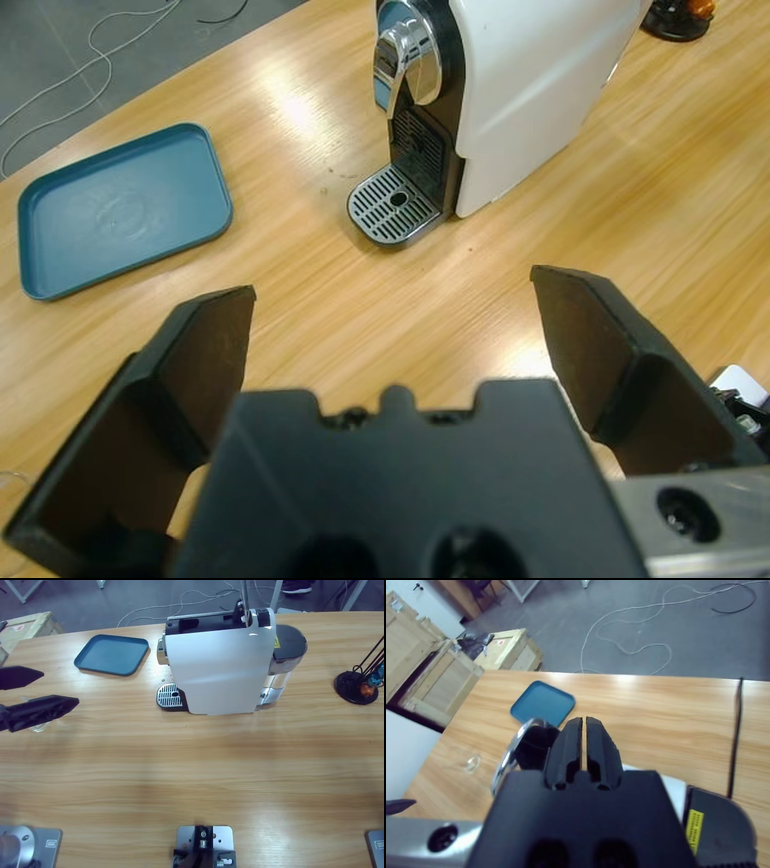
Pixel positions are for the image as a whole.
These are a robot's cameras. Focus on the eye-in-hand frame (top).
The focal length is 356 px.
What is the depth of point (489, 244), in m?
0.381
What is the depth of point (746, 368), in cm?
32.9
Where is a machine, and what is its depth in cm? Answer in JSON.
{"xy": [529, 85], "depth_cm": 26.6}
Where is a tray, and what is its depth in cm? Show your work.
Position in the image: (120, 224)
Opposite edges: (18, 249), (221, 171)
Span in the image = √((221 − 18)² + (249 − 171)²) = 217 px
Actual span ≈ 24.3 cm
Distance = focal length × actual span / span in the image = 356 × 24.3 / 217 = 39.9 cm
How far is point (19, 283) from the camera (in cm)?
38.8
